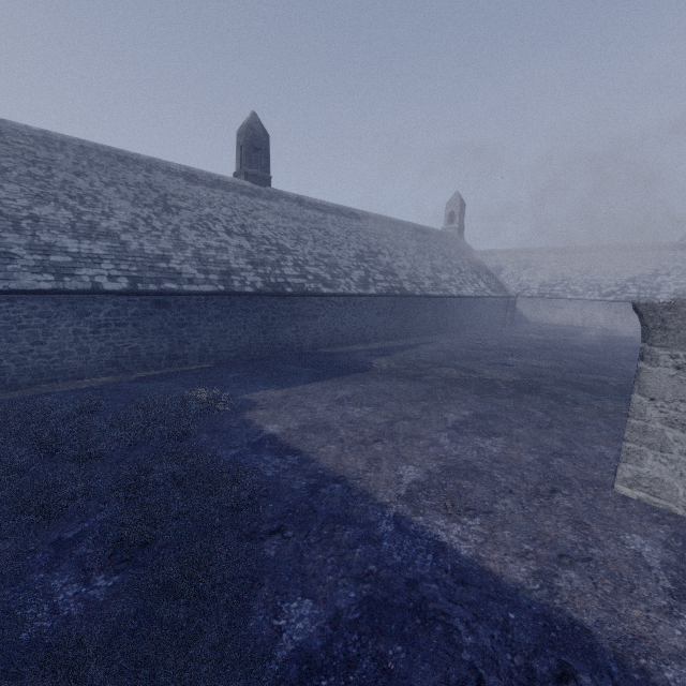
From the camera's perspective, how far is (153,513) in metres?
4.68

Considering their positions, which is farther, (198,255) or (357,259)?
(357,259)

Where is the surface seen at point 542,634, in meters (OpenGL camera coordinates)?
(2.00, -2.91, -3.43)

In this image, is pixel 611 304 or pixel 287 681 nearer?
pixel 287 681

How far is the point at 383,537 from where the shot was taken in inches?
183

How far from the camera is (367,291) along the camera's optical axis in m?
19.3

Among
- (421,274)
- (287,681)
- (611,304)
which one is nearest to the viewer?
(287,681)

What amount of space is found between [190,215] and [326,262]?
23.4 feet

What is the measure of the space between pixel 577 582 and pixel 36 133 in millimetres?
21361

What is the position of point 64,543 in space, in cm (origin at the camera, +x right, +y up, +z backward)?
(-351, -253, -432)

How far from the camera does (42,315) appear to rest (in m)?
10.1

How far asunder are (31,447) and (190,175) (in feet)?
52.4

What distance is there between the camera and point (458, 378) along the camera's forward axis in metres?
13.0

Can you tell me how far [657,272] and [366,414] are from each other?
4047 centimetres

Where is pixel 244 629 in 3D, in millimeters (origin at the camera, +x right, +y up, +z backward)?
(-868, -2539, -3037)

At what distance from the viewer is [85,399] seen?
336 inches

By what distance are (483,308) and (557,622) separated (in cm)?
2829

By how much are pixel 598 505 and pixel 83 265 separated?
48.0ft

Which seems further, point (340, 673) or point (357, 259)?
point (357, 259)

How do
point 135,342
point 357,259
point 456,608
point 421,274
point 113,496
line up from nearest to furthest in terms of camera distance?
point 456,608 → point 113,496 → point 135,342 → point 357,259 → point 421,274

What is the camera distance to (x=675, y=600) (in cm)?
387

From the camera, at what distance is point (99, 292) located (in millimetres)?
10805

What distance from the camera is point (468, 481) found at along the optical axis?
6.09 meters
